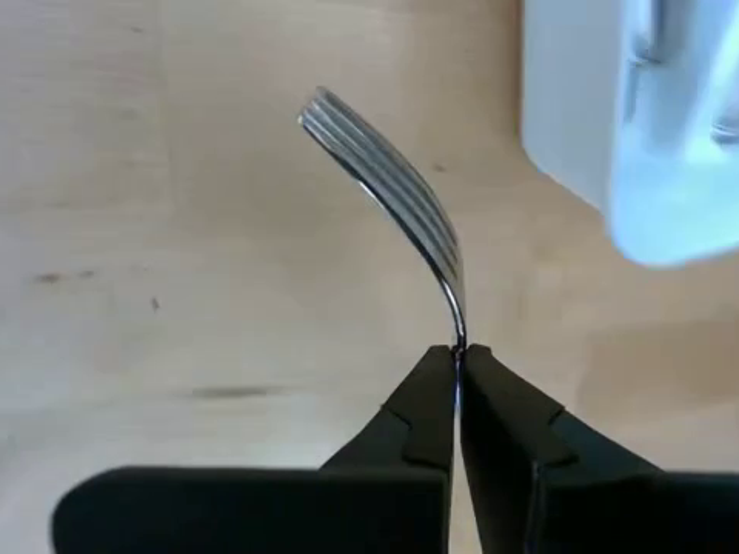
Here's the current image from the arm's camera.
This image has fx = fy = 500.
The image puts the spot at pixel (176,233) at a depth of 12 cm.
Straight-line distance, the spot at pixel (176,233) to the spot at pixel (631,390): 18 cm.
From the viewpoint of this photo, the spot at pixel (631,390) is 19 cm away.
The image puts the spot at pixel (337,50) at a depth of 11 cm.
